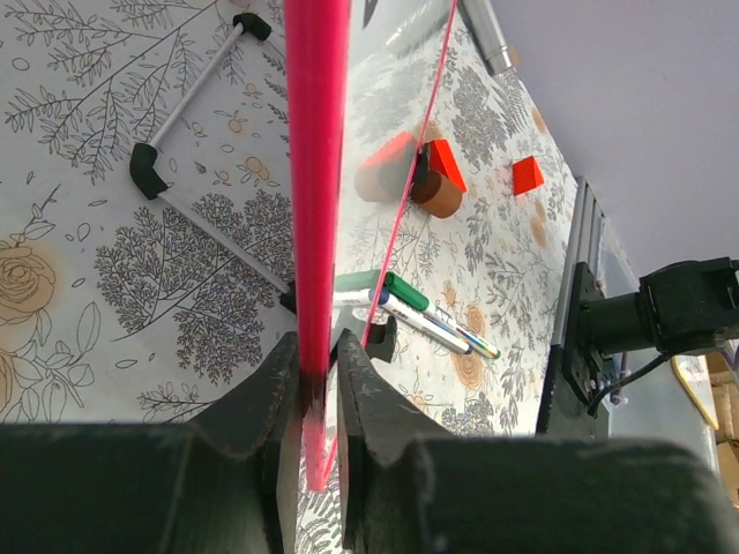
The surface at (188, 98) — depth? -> 25.2 centimetres
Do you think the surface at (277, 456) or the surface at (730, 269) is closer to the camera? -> The surface at (277, 456)
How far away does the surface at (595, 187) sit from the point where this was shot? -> 82.5 centimetres
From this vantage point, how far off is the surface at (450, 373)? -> 36.9 centimetres
